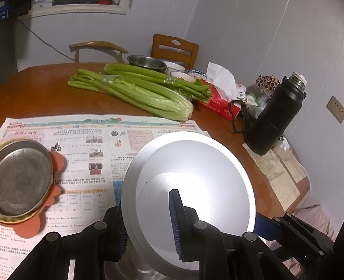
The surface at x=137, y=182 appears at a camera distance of 9.3 cm.
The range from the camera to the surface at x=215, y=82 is 55.9 cm.
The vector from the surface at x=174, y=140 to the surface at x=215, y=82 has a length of 51.0 cm.
